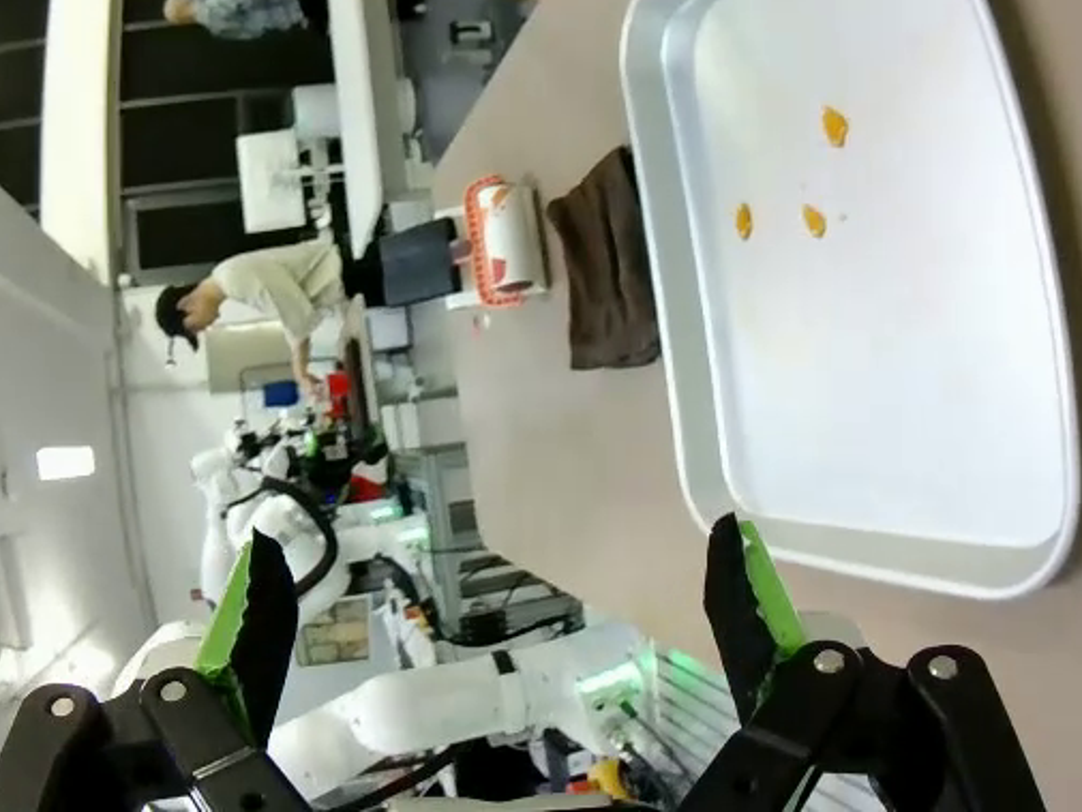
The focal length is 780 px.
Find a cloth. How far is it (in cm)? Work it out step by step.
Position in the image: (598, 221)
Opposite edges: (587, 174), (619, 366)
Span in pixels = √((619 − 587)² + (366 − 174)²) = 195 px
Actual span ≈ 16.0 cm
Depth = focal length × actual span ÷ span in pixels = 780 × 16.0 ÷ 195 = 64.0 cm
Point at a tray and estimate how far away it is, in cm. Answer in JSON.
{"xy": [868, 373], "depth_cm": 35.1}
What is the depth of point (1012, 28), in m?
0.236
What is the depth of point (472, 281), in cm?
82.9
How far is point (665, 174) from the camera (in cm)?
50.8
